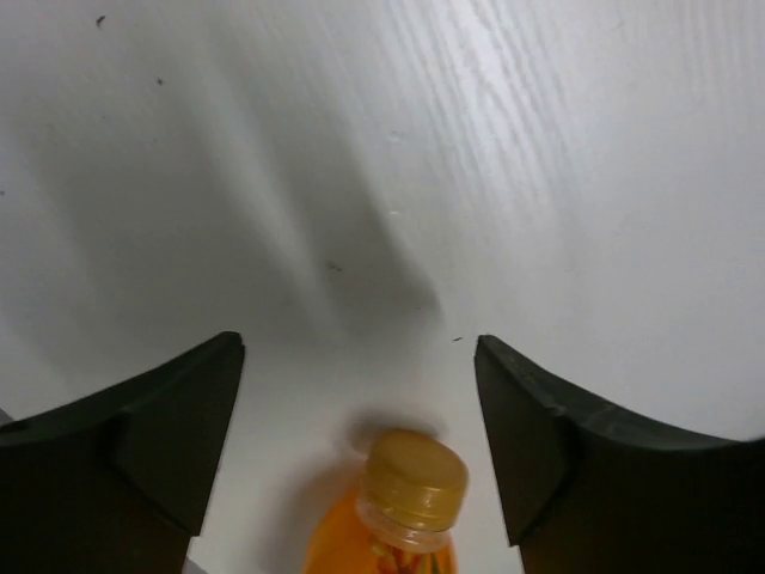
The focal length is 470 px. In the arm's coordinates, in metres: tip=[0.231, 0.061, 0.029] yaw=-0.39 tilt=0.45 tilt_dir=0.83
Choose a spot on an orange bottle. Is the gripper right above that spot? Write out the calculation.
Orange bottle: at (389, 526)
Going straight down, the gripper lands at: (348, 310)
Error right in the picture: about 0.008 m
Error up in the picture: about -0.069 m
Picture right, in the arm's axes = (cos(yaw), sin(yaw)) = (cos(-0.39), sin(-0.39)) = (0.925, -0.380)
Picture up, in the arm's axes = (-sin(yaw), cos(yaw)) = (0.380, 0.925)
Move = error right * picture right + error up * picture up = 0.008 * (0.925, -0.380) + (-0.069) * (0.380, 0.925) = (-0.019, -0.067) m
Goal = tip + move = (0.231, 0.061) + (-0.019, -0.067) = (0.212, -0.006) m
Length of the move = sqrt((-0.019)^2 + (-0.067)^2) = 0.070 m
Lined up (within 0.02 m)? 0.070 >= 0.02, so no
